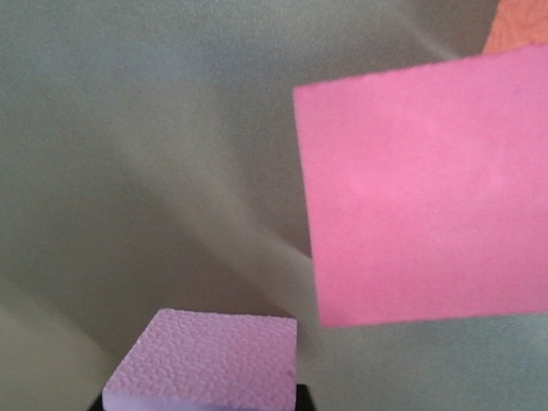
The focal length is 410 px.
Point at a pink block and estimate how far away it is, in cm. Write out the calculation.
Position in the image: (436, 165)
Opposite edges: (431, 65), (454, 316)
Apparent size = sqrt((454 - 431)^2 + (316 - 65)^2) = 252 px
Physical size: about 5.8 cm
Depth = focal length * physical size / apparent size = 410 * 5.8 / 252 = 9.4 cm
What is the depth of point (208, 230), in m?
0.167
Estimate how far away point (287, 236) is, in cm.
16.2
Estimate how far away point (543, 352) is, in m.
0.161
